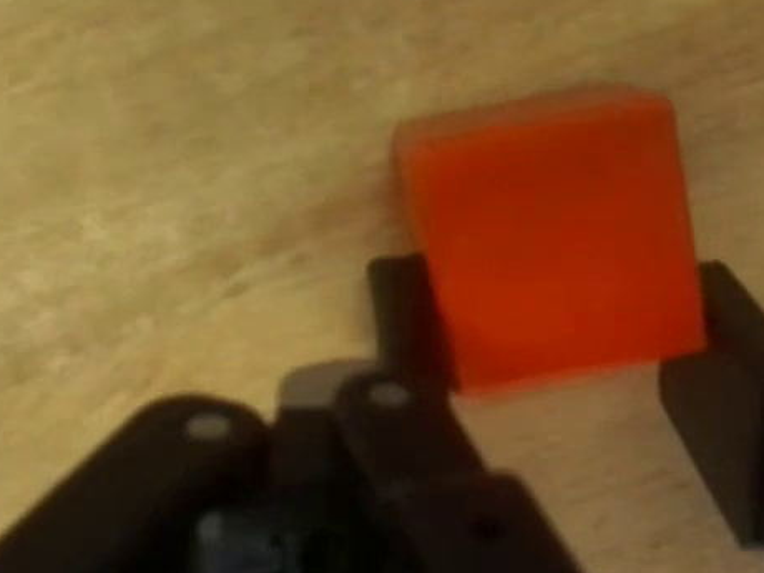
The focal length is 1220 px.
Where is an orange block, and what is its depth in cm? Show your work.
Location: (547, 206)
Edge pixels: (528, 100), (577, 373)
Size in pixels = √((577 - 528)² + (373 - 100)²) = 277 px
Physical size ≈ 3.4 cm
Depth = focal length · physical size / size in pixels = 1220 · 3.4 / 277 = 15.0 cm
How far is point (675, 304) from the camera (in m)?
0.149
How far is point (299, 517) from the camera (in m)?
0.117
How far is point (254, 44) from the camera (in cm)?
17.2
